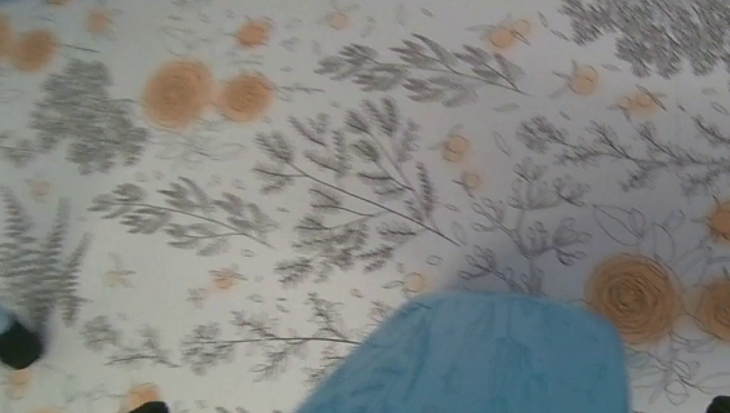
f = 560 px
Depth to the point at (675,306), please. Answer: 21.8 cm.
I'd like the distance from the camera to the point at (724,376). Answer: 20.5 cm.
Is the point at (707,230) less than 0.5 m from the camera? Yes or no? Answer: Yes.
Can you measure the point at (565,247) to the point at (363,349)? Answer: 10.0 cm.
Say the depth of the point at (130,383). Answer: 28.1 cm.
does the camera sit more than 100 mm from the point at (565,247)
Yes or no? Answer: Yes.
